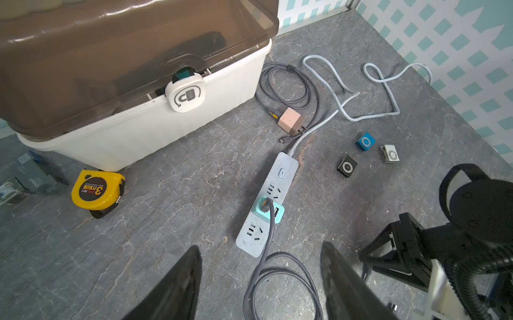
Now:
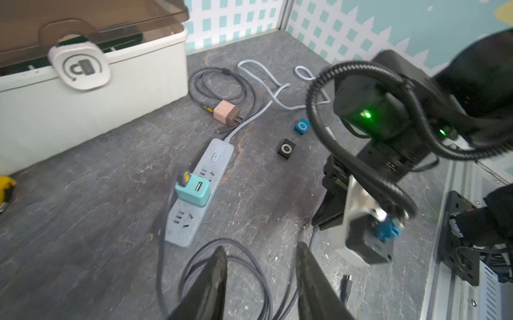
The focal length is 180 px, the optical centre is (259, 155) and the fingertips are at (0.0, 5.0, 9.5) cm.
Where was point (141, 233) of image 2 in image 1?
[218, 235]
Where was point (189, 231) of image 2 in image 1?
[259, 244]
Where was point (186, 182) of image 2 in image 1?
[266, 208]
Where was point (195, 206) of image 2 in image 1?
[264, 221]
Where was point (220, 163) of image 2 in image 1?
[286, 180]
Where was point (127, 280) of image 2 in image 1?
[209, 273]
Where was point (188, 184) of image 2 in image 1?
[268, 211]
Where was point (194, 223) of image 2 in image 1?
[264, 237]
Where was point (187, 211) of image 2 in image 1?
[258, 225]
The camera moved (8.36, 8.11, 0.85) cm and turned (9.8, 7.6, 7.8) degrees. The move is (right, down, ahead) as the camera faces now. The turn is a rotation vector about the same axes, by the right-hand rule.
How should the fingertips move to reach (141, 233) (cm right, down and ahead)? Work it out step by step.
Match in image 1: (218, 235)
Lens distortion: small
With the camera's turn undone = (218, 235) rotated by (-9.8, -7.6, -7.8) degrees = (202, 287)
Disparity in x = 202 - 141 = 61 px
Pixels from centre = 202 - 259 = -57 px
Depth = (focal length * move right - pixels from centre * move ahead) / disparity = (180 * 8.36 - (-57) * 0.85) / 61 = (1504.8 - (-48.45)) / 61 = 1553.25 / 61 = 25.5 cm
Right of the camera: about -16.8 cm
Down from the camera: about 10.5 cm
Offset = (right, down, depth) - fingertips = (-16.8, 10.5, 25.5) - (0.0, 5.0, 9.5) = (-16.8, 5.5, 16.0) cm
Between the fingers? no
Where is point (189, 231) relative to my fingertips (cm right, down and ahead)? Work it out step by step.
Match in image 1: (259, 244)
Lens distortion: small
With the camera's turn undone = (259, 244) rotated by (-9.8, -7.6, -7.8) degrees = (249, 288)
Disparity in x = 249 - 189 = 60 px
Pixels from centre = 249 - 259 = -10 px
Depth = (focal length * move right - pixels from centre * move ahead) / disparity = (180 * 8.36 - (-10) * 0.85) / 60 = (1504.8 - (-8.5)) / 60 = 1513.3 / 60 = 25.2 cm
Right of the camera: about -9.9 cm
Down from the camera: about 10.1 cm
Offset = (right, down, depth) - fingertips = (-9.9, 10.1, 25.2) - (0.0, 5.0, 9.5) = (-9.9, 5.1, 15.7) cm
Between the fingers? no
